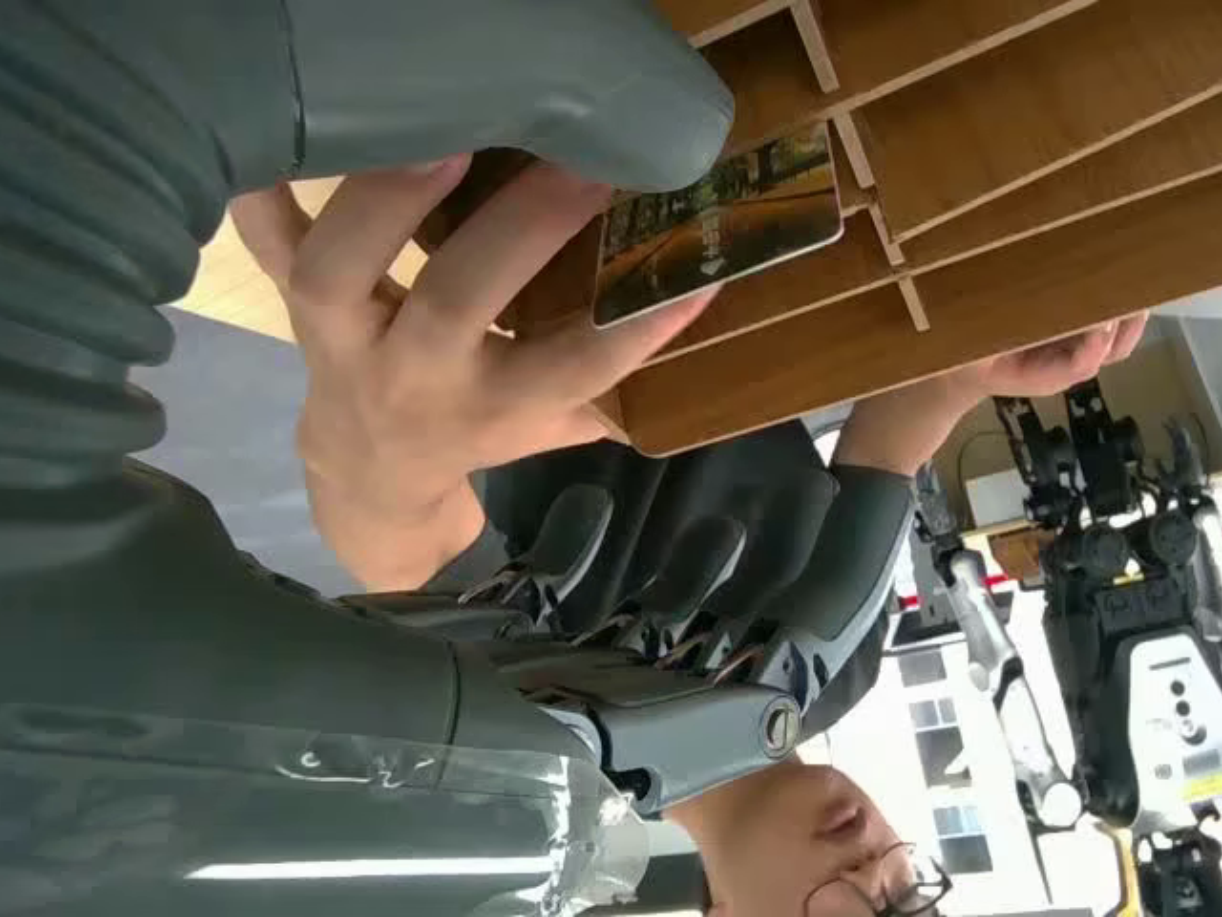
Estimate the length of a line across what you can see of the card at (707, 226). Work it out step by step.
Actual size ≈ 5.3 cm
Edge pixels: (596, 268), (836, 178)
Size in the image = sqrt((836 - 596)^2 + (268 - 178)^2) = 256 px
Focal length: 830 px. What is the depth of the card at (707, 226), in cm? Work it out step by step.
Depth = focal length * actual size / size in the image = 830 * 5.3 / 256 = 17.2 cm
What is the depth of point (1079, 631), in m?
1.875
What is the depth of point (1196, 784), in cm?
173.0
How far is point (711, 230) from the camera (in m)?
0.169
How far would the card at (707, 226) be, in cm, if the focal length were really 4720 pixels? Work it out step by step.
Depth = focal length * actual size / size in the image = 4720 * 5.3 / 256 = 97.7 cm
